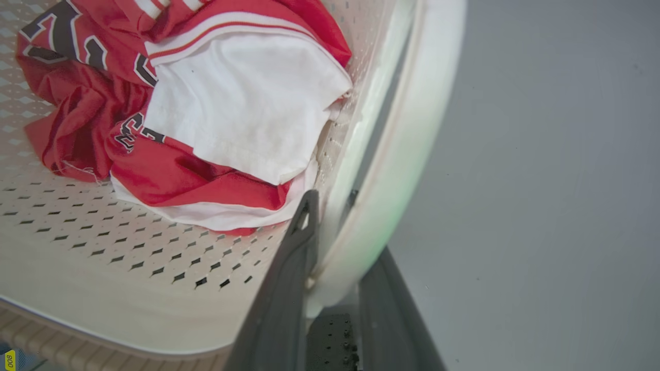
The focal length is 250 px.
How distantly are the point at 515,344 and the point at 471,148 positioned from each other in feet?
1.06

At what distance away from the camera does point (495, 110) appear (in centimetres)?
38.1

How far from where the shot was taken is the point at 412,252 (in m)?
0.39

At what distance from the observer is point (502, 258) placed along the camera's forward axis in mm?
383

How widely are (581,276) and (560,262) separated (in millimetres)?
46

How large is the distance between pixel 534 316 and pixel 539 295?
3.5 cm

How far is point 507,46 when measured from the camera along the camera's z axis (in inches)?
14.93

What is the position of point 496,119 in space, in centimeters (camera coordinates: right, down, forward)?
(25.9, -9.5, 38.1)

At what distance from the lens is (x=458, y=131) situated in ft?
1.26

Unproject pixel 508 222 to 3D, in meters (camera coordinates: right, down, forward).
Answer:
(0.279, 0.063, 0.382)

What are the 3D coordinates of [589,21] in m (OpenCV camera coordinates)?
(0.418, -0.255, 0.373)

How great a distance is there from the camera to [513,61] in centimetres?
37.9

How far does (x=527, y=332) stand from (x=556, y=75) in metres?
0.41

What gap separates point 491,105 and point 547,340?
38.8cm

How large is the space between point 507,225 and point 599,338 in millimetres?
258

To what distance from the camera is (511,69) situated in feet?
1.25

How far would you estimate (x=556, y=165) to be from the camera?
1.243ft

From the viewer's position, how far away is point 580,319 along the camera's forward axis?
0.38 metres
